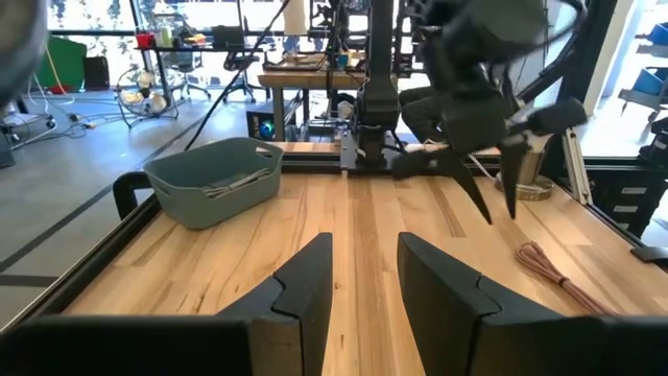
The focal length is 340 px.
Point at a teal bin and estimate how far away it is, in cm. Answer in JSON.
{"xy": [205, 173], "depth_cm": 62.6}
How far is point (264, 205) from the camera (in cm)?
58.7
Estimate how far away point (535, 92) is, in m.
0.618
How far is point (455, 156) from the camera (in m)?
0.353
